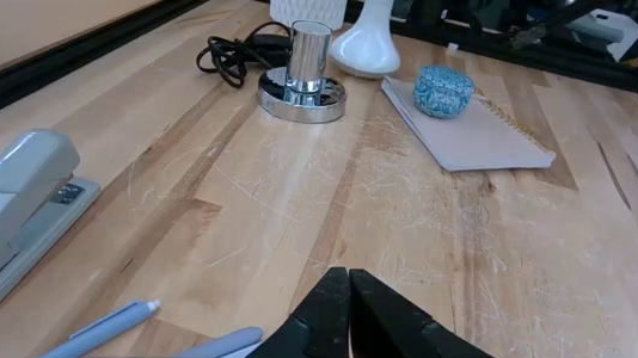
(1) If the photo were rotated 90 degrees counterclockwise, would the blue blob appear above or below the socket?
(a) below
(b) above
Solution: b
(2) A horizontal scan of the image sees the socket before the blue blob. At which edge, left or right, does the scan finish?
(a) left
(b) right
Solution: b
